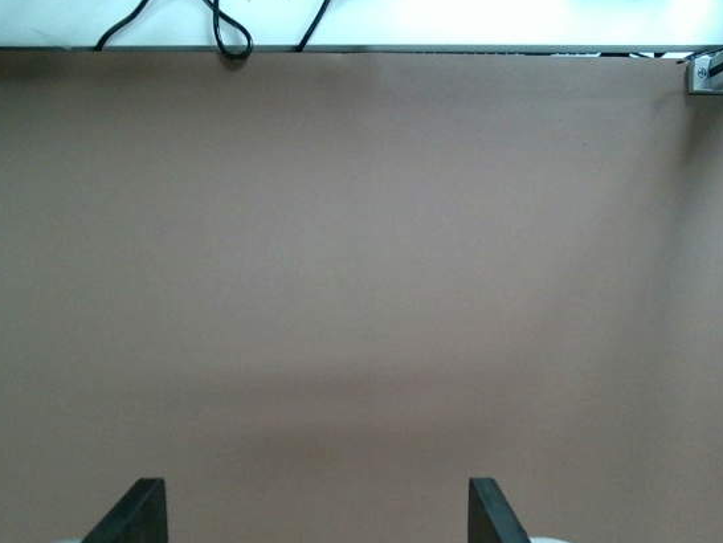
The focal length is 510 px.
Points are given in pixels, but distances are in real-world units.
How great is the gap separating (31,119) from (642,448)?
79.7 centimetres

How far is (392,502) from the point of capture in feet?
1.891

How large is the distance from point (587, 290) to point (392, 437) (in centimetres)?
28.4

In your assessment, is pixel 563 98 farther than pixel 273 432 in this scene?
Yes

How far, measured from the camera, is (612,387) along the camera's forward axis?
0.599 metres

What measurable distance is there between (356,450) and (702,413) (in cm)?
41.3

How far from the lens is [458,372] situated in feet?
1.929

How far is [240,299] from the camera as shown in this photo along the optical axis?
575 millimetres

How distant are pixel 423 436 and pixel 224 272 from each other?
293 millimetres

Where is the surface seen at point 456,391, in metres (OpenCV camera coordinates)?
(0.109, 0.138, 0.587)

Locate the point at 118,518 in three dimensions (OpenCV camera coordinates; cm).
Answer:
(-6.0, 6.1, 12.2)

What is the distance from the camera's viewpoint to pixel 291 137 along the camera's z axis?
587 millimetres

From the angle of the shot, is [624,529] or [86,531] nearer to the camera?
[86,531]

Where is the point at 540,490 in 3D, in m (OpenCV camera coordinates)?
(0.209, 0.256, 0.588)

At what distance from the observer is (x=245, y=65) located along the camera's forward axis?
0.587 m

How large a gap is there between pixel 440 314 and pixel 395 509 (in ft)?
0.752

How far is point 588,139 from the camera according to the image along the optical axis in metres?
0.610

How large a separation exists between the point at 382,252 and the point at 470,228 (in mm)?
106

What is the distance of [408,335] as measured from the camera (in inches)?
23.07

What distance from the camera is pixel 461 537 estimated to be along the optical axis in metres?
0.579
